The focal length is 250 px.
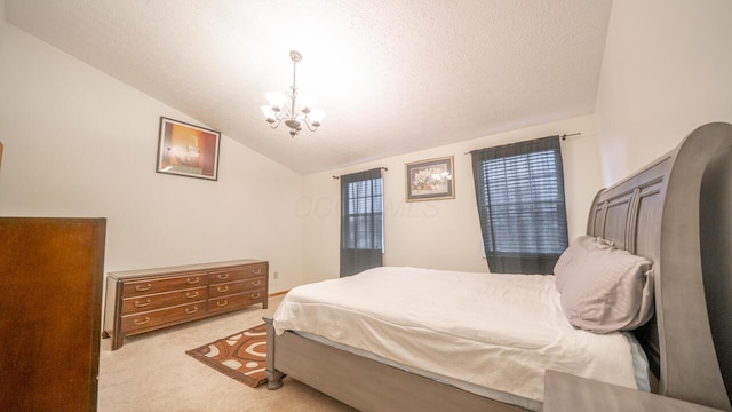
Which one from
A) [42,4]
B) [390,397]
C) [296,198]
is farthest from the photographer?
[296,198]

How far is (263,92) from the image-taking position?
283cm

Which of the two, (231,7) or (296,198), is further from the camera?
(296,198)

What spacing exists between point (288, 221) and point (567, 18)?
4.33 m

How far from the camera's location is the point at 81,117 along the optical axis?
2707 millimetres

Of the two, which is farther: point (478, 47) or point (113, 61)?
point (113, 61)

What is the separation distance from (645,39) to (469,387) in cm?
180

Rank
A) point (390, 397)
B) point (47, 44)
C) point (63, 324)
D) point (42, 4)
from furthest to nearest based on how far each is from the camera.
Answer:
point (47, 44) > point (42, 4) > point (390, 397) > point (63, 324)

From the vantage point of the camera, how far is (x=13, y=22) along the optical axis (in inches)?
93.8

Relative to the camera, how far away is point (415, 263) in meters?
3.54

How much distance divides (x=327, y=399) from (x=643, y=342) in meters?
1.70

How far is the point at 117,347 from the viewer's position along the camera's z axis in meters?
2.36

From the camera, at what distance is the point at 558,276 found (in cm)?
165

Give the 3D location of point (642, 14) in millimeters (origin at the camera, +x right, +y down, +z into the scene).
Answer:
(1309, -908, 1202)

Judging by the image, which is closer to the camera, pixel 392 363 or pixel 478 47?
pixel 392 363

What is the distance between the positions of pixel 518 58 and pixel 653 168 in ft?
4.86

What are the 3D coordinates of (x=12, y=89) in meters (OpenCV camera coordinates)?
(-3.32, -1.09, 2.38)

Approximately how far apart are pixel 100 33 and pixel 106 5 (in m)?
0.45

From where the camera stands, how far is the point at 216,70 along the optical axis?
262 cm

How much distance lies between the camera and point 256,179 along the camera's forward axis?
420 centimetres

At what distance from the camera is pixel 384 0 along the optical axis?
175 centimetres

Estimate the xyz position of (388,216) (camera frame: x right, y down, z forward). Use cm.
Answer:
(34, 17, 386)

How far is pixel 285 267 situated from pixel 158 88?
10.1 ft
